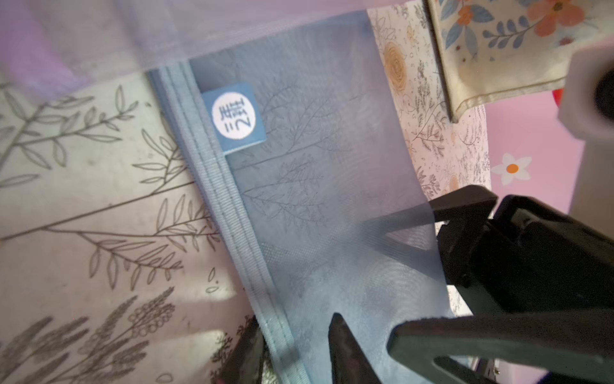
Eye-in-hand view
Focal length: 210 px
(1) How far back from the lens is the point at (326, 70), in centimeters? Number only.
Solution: 11.9
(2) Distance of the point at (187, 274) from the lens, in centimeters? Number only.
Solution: 7.9
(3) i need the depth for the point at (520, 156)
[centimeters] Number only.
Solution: 42.0
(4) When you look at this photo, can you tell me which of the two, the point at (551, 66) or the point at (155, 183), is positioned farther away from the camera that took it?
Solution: point at (551, 66)
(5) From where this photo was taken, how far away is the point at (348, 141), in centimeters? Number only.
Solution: 13.1
